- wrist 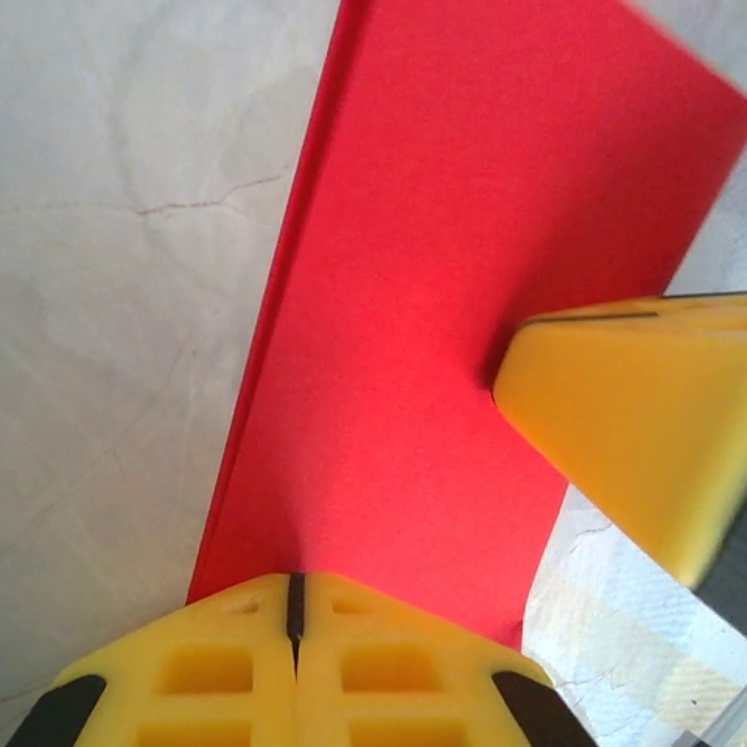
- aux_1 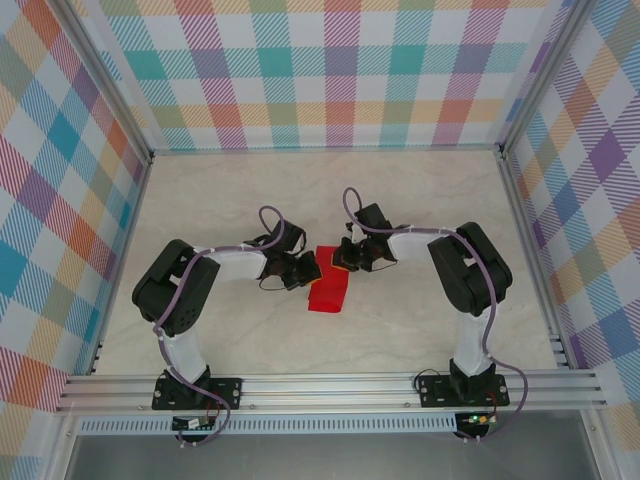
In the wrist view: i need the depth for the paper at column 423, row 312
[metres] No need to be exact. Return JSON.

{"result_m": 0.09}

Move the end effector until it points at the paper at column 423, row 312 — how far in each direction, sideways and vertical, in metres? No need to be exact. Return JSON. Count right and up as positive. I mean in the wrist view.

{"right_m": 0.02, "up_m": 0.04}

